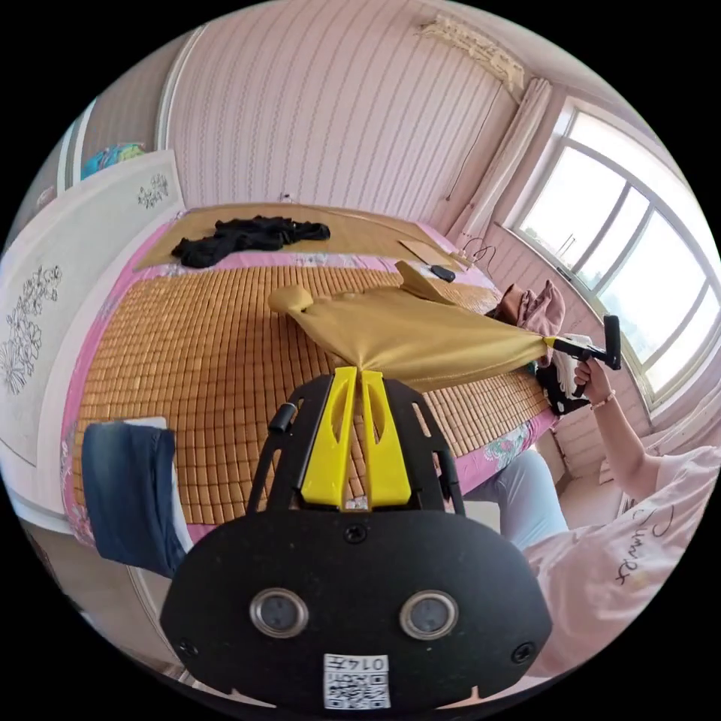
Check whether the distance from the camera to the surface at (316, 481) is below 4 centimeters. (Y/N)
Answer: N
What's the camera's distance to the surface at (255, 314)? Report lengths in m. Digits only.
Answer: 0.575
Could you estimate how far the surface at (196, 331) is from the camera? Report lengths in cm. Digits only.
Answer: 47.9
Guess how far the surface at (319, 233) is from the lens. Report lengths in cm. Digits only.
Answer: 97.0
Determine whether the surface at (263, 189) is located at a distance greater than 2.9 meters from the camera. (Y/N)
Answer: N
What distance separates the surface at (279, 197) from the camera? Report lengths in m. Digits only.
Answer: 1.250
